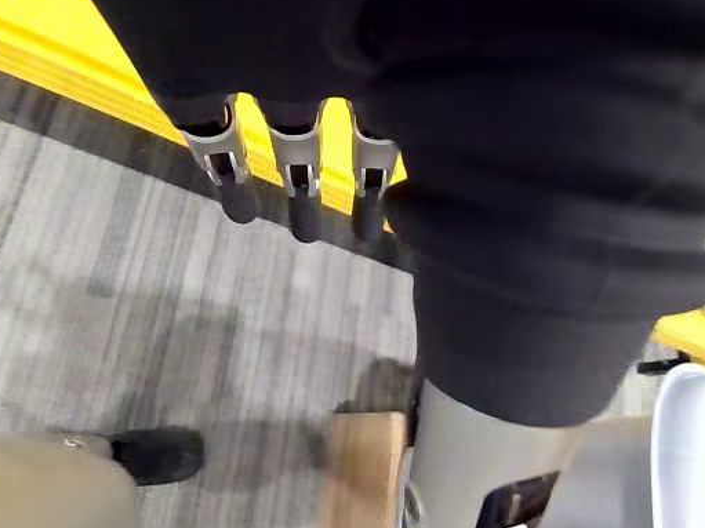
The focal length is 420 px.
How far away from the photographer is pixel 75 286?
55.3 cm

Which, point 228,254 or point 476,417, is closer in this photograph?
point 476,417

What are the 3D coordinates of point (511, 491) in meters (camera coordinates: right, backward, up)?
(0.030, -0.074, -0.043)

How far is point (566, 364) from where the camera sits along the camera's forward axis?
5.8 cm

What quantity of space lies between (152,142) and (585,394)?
2.296ft

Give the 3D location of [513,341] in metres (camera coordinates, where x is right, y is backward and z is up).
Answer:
(0.024, -0.060, -0.012)

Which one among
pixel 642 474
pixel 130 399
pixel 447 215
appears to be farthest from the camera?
pixel 130 399

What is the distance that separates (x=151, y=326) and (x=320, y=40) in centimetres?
58.5

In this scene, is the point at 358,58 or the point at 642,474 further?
the point at 642,474

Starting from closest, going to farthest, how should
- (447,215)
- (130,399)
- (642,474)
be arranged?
(447,215) < (642,474) < (130,399)

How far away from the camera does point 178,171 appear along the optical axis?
650 millimetres

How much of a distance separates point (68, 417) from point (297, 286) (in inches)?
12.97

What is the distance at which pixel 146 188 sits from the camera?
0.62 meters

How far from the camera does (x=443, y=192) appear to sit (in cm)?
6.0

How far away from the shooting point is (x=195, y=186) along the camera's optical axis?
654 mm

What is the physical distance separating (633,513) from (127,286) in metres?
0.59

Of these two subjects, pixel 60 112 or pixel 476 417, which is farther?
pixel 60 112

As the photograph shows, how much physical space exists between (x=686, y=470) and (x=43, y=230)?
26.88 inches

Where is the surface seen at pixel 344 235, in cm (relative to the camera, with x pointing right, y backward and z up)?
(-1.4, -74.2, 4.9)

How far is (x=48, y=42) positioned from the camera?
0.42 m

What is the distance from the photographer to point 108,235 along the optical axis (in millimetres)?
586

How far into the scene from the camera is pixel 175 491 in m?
0.53

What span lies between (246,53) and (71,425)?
22.89 inches
